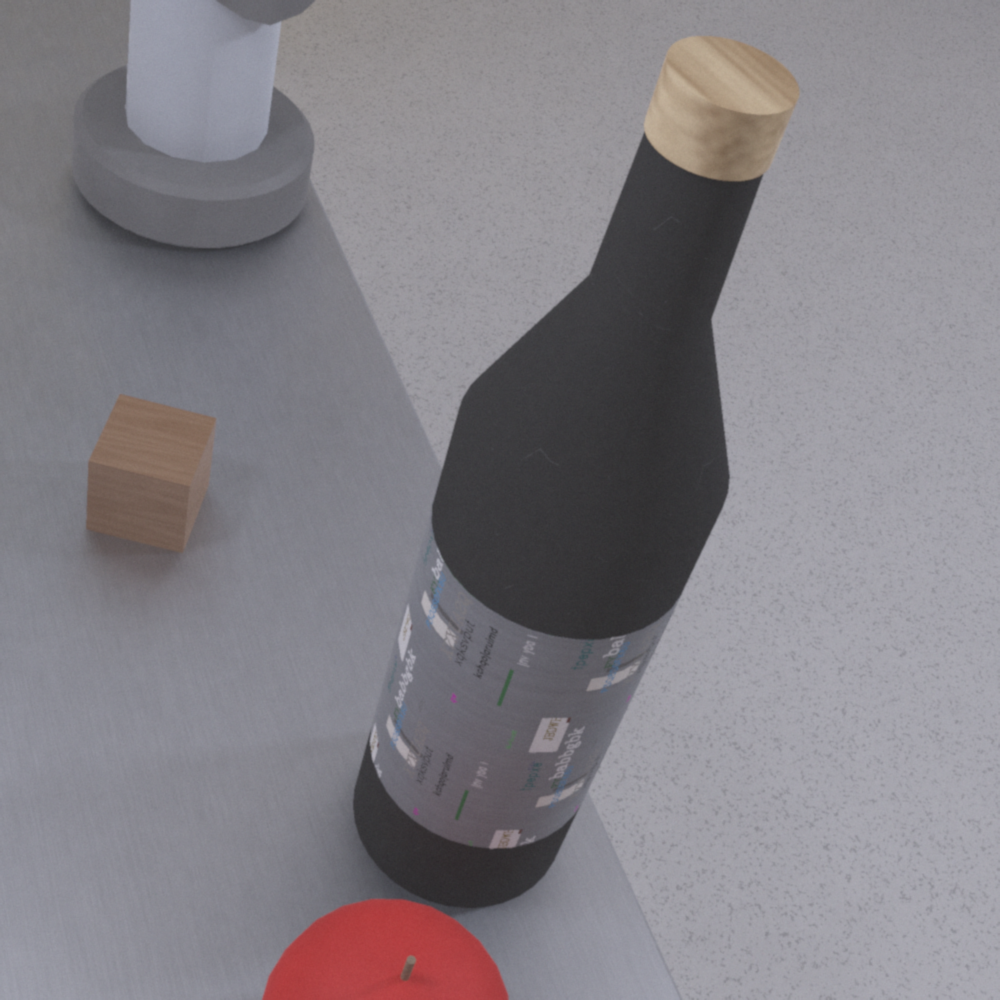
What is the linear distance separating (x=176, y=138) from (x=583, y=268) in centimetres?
121.0

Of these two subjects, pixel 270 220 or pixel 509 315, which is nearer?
pixel 270 220

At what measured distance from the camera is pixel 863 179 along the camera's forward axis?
216.4 centimetres

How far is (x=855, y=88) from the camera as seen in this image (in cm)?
234.2

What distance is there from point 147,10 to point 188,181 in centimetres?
7.6

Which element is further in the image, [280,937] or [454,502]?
[280,937]

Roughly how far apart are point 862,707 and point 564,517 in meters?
1.177

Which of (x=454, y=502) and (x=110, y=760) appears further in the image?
(x=110, y=760)

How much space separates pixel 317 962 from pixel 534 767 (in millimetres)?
84

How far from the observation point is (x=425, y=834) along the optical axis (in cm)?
49.0

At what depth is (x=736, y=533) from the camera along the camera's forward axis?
1.617 m

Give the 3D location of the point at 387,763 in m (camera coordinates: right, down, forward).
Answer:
(-0.036, 0.084, 0.487)

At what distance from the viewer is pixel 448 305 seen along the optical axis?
1771 mm

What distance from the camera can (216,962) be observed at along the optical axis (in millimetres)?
484

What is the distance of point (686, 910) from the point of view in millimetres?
1292

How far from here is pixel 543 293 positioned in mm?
1825

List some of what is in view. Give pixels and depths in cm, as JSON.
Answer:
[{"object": "bottle", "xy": [571, 510], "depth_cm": 38.0}]

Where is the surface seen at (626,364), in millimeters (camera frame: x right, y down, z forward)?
(30, -32, 365)
